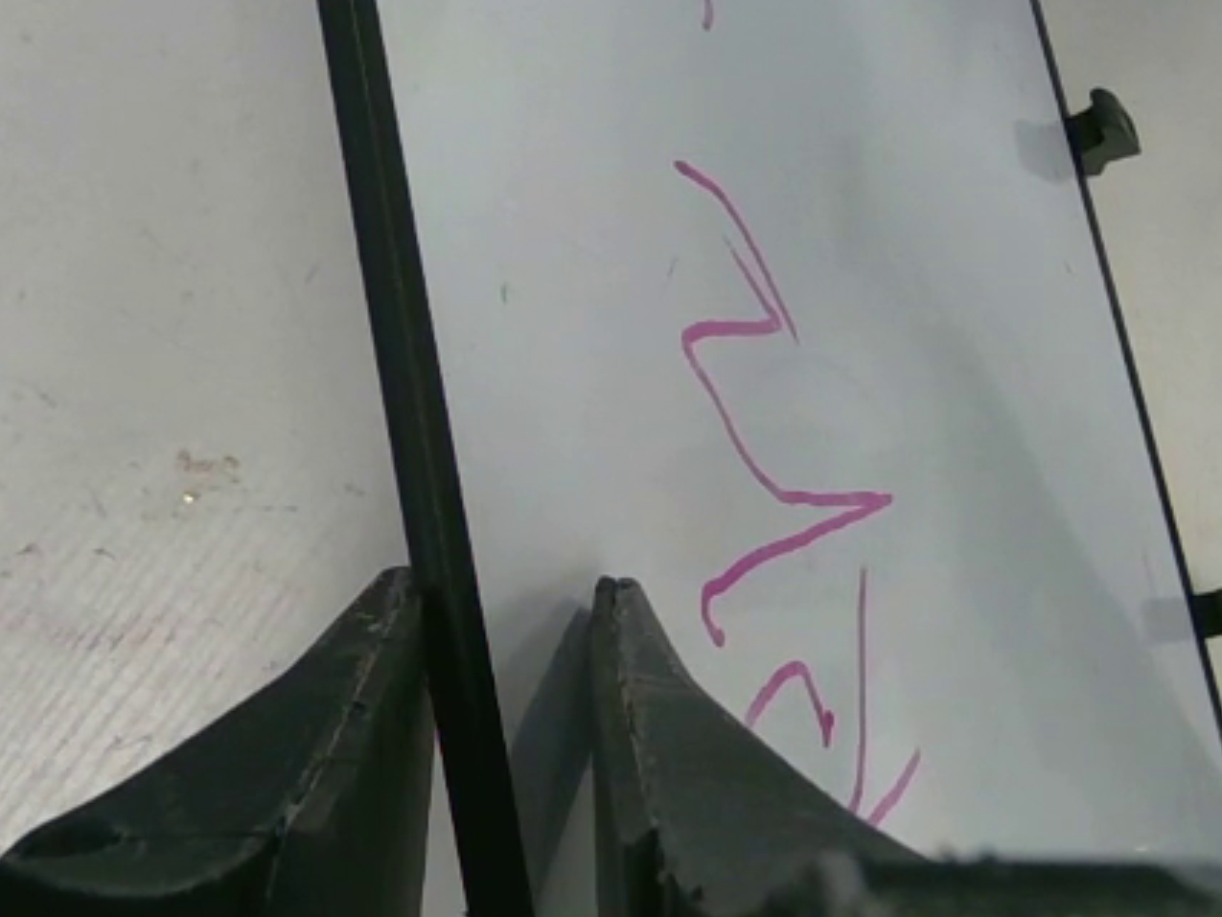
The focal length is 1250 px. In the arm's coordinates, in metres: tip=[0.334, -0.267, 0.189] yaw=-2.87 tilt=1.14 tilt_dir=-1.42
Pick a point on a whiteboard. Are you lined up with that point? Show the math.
Whiteboard: pixel (792, 395)
Going straight down, the gripper lands at: (363, 685)
Gap right in the image ≈ 0.054 m
Gap up in the image ≈ 0.040 m
Image right, in the arm's axes = (cos(yaw), sin(yaw)) = (cos(-2.87), sin(-2.87)) = (-0.963, -0.268)
Image up, in the arm's axes = (-sin(yaw), cos(yaw)) = (0.268, -0.963)
Move = gap right · image right + gap up · image up = 0.054 · (-0.963, -0.268) + 0.040 · (0.268, -0.963) = (-0.041, -0.053) m
Target = tip + move = (0.334, -0.267) + (-0.041, -0.053) = (0.293, -0.320) m
Length of the move = √((-0.041)² + (-0.053)²) = 0.067 m
Lined up (within 0.02 m)? 0.067 ≥ 0.02, so no
